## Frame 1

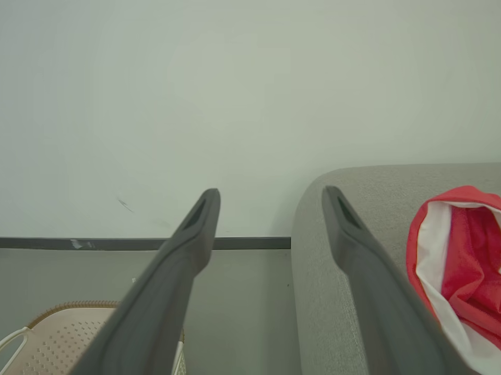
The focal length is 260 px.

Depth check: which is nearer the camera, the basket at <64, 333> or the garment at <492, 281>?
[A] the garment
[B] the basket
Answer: [A] the garment
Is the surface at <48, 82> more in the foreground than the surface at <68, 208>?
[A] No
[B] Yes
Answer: [B] Yes
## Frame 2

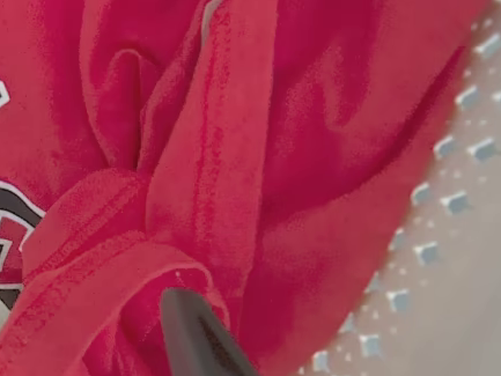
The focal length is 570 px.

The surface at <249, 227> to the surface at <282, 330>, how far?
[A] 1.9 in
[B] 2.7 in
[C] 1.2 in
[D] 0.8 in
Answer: [C] 1.2 in
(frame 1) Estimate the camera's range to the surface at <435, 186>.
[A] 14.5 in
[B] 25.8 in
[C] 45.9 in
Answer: [A] 14.5 in
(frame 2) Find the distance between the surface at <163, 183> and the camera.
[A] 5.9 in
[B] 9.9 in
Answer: [A] 5.9 in
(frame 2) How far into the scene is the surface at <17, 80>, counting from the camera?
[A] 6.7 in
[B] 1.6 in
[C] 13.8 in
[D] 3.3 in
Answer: [A] 6.7 in
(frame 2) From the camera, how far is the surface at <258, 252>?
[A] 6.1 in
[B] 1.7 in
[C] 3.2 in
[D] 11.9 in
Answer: [A] 6.1 in
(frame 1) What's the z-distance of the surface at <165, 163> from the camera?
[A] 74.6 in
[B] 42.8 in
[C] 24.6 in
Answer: [C] 24.6 in
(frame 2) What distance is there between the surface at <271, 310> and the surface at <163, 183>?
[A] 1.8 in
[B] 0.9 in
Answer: [A] 1.8 in
